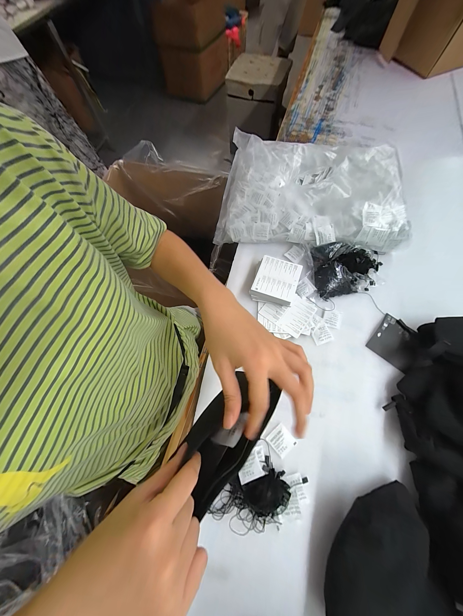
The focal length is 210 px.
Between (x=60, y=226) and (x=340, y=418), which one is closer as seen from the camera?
(x=60, y=226)

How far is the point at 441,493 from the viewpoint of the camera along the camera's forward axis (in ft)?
1.036

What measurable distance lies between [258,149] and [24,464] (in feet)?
2.426

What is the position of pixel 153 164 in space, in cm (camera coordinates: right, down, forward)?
(-33.5, -61.4, 88.0)

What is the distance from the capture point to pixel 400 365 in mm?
420

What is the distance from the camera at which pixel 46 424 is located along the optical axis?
0.581 feet

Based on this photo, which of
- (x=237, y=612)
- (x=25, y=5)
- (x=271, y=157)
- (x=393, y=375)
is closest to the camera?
(x=237, y=612)

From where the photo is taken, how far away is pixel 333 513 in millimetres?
332

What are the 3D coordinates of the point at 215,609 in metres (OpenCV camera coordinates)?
(-0.023, 0.436, 0.297)

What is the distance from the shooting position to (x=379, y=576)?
25.2cm

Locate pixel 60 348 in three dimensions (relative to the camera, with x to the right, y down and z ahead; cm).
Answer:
(-15.2, 3.6, 18.3)

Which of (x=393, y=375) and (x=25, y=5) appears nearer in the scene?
(x=393, y=375)

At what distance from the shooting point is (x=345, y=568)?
270mm

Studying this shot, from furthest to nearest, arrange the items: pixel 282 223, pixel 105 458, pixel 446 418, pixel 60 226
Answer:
pixel 282 223, pixel 446 418, pixel 105 458, pixel 60 226

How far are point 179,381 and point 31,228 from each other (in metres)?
0.280

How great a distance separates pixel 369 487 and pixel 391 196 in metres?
0.608

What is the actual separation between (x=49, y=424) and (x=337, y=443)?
41.9 cm

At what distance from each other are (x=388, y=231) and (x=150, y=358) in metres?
0.570

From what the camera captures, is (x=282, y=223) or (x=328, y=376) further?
(x=282, y=223)

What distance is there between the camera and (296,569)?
306 millimetres

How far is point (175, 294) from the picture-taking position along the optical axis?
0.854 m

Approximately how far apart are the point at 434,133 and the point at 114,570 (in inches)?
58.60

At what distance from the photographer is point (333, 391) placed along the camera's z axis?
1.311ft
